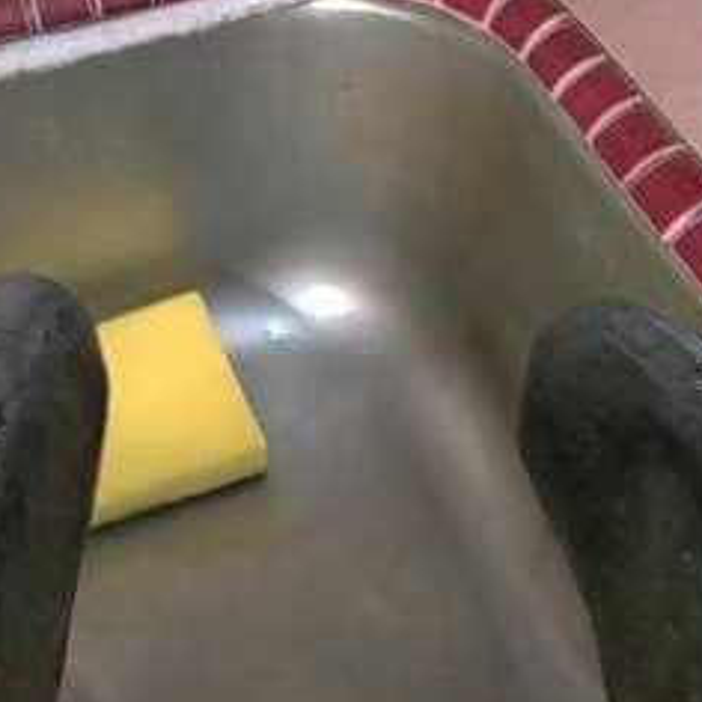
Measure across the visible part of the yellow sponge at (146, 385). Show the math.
Real size ~ 6.9 cm
Edges: (123, 316), (184, 497)
Size in pixels = sqrt((184 - 123)**2 + (497 - 316)**2) = 191 px
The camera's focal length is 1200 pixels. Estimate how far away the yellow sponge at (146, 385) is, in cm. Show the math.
Depth = focal length * real size / size in pixels = 1200 * 6.9 / 191 = 43.4 cm
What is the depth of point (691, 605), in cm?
7.5
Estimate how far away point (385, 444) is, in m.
0.422
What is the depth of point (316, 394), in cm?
43.6
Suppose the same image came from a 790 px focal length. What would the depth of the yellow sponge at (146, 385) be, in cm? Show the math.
Depth = focal length * real size / size in pixels = 790 * 6.9 / 191 = 28.5 cm
